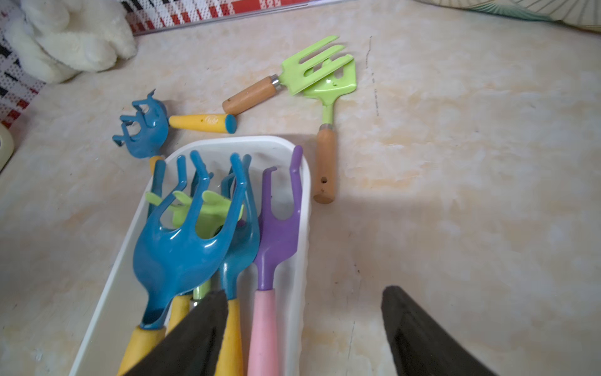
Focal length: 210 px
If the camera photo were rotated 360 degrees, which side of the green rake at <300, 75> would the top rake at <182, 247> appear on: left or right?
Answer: left
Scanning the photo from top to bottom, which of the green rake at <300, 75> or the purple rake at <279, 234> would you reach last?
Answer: the purple rake
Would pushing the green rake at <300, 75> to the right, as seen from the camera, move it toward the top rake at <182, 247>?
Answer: no
